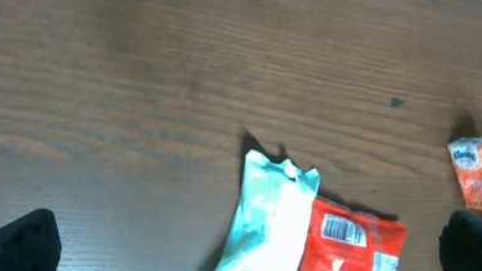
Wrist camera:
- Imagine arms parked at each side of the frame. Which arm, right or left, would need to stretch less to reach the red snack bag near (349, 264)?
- right
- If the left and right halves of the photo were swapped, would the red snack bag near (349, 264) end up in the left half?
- yes
